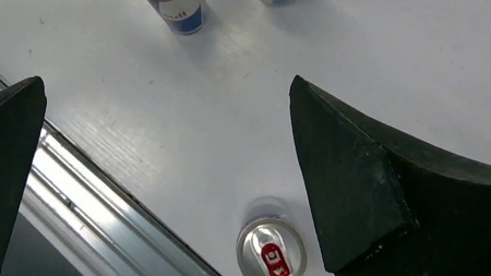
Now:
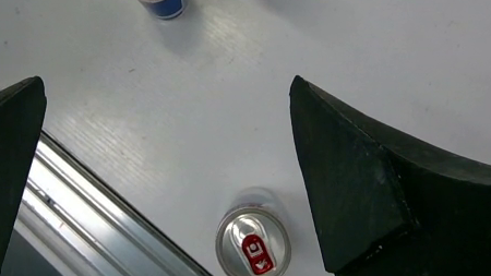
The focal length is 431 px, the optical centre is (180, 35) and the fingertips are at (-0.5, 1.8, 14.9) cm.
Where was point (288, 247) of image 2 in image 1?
[304, 255]
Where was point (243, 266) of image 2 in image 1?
[262, 272]
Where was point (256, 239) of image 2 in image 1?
[274, 247]
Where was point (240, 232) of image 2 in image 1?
[259, 241]
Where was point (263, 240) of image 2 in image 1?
[281, 249]
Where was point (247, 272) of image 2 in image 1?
out of view
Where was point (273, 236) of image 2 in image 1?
[290, 245]
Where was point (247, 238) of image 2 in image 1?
[265, 246]
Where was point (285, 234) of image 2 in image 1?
[301, 243]
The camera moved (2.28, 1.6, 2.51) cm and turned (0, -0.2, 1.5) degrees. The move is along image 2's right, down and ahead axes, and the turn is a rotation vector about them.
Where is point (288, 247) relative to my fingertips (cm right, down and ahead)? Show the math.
Match in image 1: (304, 255)
Lens distortion: small
Without the rotation = (304, 255) rotated by (0, 0.2, -1.5) degrees = (311, 252)
Disparity in x = 311 - 288 = 23 px
Pixels from centre = 311 - 180 = 131 px
Depth = (focal length * move right - pixels from centre * move ahead) / disparity = (431 * 2.28 - 131 * 2.51) / 23 = (982.68 - 328.81) / 23 = 653.87 / 23 = 28.4 cm
Right of the camera ~ 7.2 cm
Down from the camera ~ 14.1 cm
From the fingertips = (right, down, depth) - fingertips = (7.2, 14.1, 28.4) - (-0.5, 1.8, 14.9) = (7.7, 12.3, 13.5) cm
Would closing now pinch that exact spot? no
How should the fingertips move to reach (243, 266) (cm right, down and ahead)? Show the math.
Match in image 1: (262, 272)
Lens distortion: small
Without the rotation = (262, 272) rotated by (0, 0.2, -1.5) degrees = (270, 270)
Disparity in x = 270 - 243 = 27 px
Pixels from centre = 270 - 180 = 90 px
Depth = (focal length * move right - pixels from centre * move ahead) / disparity = (431 * 2.28 - 90 * 2.51) / 27 = (982.68 - 225.9) / 27 = 756.78 / 27 = 28.0 cm
Right of the camera ~ 4.2 cm
Down from the camera ~ 15.2 cm
From the fingertips = (right, down, depth) - fingertips = (4.2, 15.2, 28.0) - (-0.5, 1.8, 14.9) = (4.7, 13.4, 13.1) cm
Would closing now pinch that exact spot? no
